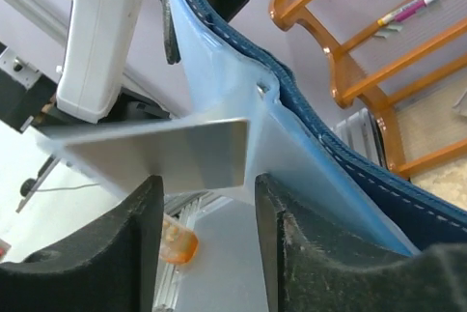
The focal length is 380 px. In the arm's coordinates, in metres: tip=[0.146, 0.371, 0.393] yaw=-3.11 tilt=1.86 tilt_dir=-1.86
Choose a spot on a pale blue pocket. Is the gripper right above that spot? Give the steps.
Pale blue pocket: at (282, 154)
Going straight down, the gripper lands at: (208, 179)
Error right in the image: about 0.031 m
Error up in the image: about -0.017 m, after correcting for the viewing angle (in raw pixels, the point is above the landing spot)
Image right, in the arm's axes = (cos(yaw), sin(yaw)) = (cos(-3.11), sin(-3.11)) = (-1.000, -0.032)
Image up, in the arm's axes = (-sin(yaw), cos(yaw)) = (0.032, -1.000)
Move = error right * image right + error up * image up = 0.031 * (-1.000, -0.032) + (-0.017) * (0.032, -1.000) = (-0.032, 0.016) m
New position = tip + move = (0.146, 0.371) + (-0.032, 0.016) = (0.114, 0.387) m
Length of the move = sqrt((-0.032)^2 + 0.016^2) = 0.036 m
Lined up (within 0.02 m)? 0.036 >= 0.02, so no
